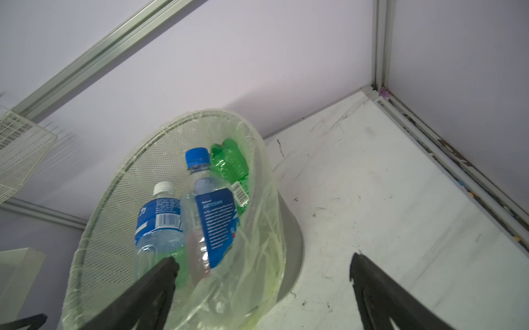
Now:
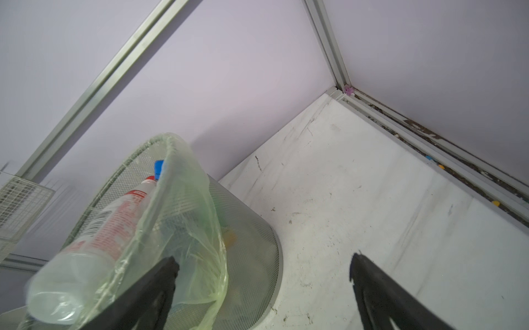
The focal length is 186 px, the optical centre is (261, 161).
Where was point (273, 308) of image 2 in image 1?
[291, 292]
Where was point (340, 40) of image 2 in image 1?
[398, 41]
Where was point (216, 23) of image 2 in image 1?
out of view
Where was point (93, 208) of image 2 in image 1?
[125, 172]
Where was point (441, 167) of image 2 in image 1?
[471, 194]
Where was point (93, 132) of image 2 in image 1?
[111, 79]
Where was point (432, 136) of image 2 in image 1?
[463, 162]
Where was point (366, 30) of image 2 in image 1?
[439, 42]
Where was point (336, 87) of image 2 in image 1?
[373, 86]
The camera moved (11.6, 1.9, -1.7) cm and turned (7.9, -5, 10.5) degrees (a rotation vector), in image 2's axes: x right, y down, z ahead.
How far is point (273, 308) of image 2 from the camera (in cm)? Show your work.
In image 1: (291, 292)
Lens distortion: small, but non-square pixels can throw off triangulation
Estimated depth ≈ 33.6 cm
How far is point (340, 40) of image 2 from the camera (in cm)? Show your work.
In image 1: (398, 41)
Lens distortion: small, but non-square pixels can throw off triangulation
Estimated depth ≈ 46.3 cm
